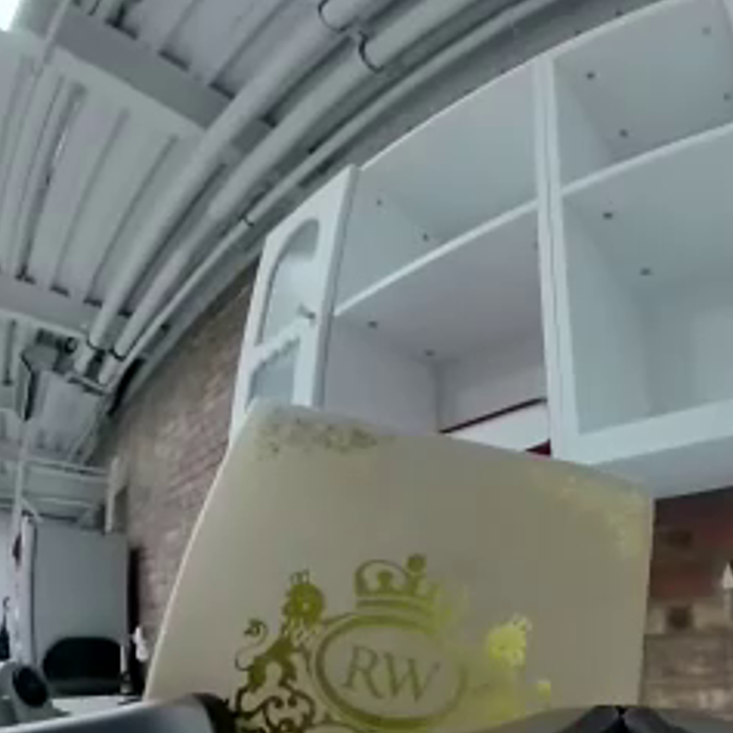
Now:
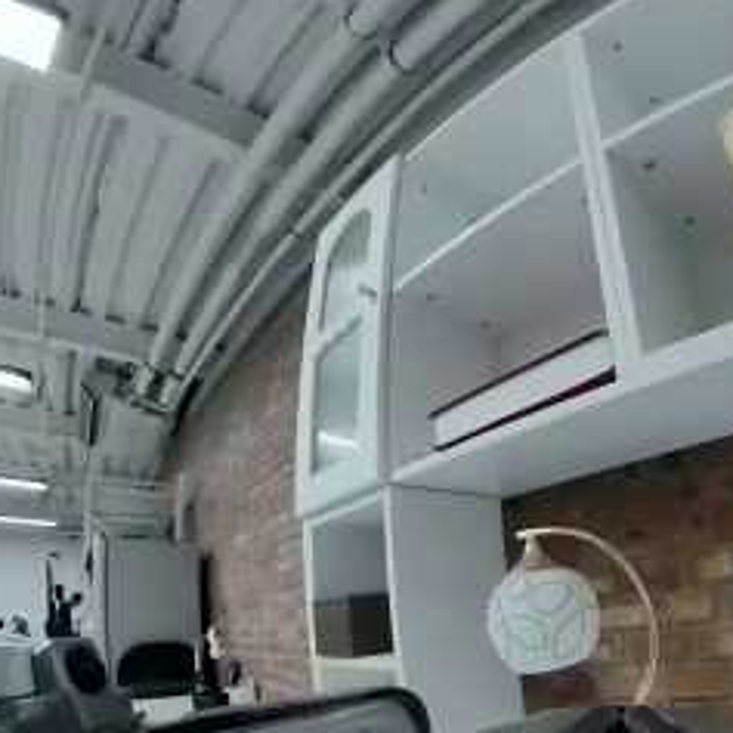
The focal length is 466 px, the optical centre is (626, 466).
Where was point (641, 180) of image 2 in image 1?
[599, 229]
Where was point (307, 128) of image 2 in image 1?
[271, 112]
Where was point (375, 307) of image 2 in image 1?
[314, 331]
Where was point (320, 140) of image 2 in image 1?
[282, 127]
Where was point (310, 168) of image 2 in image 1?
[270, 155]
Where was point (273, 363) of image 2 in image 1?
[215, 354]
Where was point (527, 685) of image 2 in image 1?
hidden
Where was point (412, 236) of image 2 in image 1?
[360, 256]
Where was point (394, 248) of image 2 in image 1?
[339, 269]
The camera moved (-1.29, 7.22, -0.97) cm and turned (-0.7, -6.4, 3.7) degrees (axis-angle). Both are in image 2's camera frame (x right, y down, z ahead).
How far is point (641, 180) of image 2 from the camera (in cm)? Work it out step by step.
Same point in image 1: (599, 229)
Lens distortion: too large to triangulate
Depth ≈ 56.7 cm
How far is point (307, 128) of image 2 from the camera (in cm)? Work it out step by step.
Same point in image 1: (271, 112)
Lens distortion: too large to triangulate
Depth ≈ 145.5 cm
